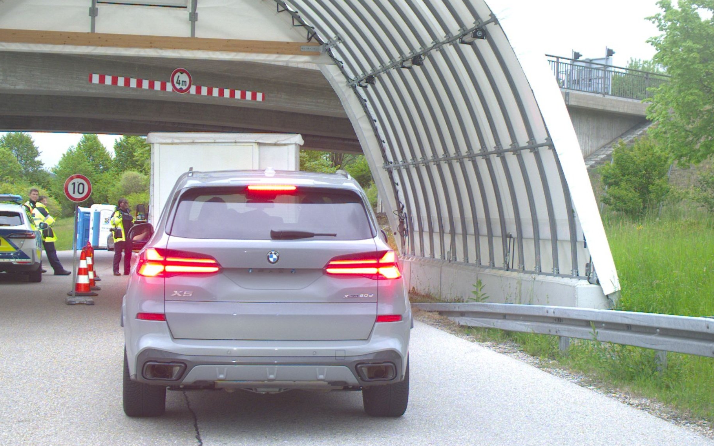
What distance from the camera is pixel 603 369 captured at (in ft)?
41.9

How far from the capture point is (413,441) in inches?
343

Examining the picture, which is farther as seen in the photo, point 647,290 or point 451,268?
point 451,268

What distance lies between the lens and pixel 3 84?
117 feet

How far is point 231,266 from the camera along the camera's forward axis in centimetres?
853

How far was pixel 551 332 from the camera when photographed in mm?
14399

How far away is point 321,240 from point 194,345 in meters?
1.05

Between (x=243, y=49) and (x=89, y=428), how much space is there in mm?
17732

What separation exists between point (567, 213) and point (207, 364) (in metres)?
10.6

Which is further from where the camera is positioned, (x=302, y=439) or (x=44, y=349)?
(x=44, y=349)

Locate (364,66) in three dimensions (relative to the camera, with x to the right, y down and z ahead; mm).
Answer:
(135, -2983, 25844)

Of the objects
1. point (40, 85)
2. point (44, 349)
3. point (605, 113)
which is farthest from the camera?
point (605, 113)

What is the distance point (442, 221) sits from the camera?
24.7m

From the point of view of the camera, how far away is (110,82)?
37.7m

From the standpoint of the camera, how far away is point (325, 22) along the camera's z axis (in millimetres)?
25620

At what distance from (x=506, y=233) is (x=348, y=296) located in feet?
42.1

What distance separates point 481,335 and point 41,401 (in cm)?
730

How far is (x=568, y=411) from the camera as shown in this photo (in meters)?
10.1

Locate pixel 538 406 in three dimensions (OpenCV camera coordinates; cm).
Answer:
(140, 140, 1037)

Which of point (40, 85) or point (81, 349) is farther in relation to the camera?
point (40, 85)

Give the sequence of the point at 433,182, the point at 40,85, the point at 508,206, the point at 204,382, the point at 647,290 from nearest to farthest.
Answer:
the point at 204,382, the point at 647,290, the point at 508,206, the point at 433,182, the point at 40,85

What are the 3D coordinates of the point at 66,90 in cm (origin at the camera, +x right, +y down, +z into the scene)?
(-803, -364, 3707)

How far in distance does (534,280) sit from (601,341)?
6184 mm
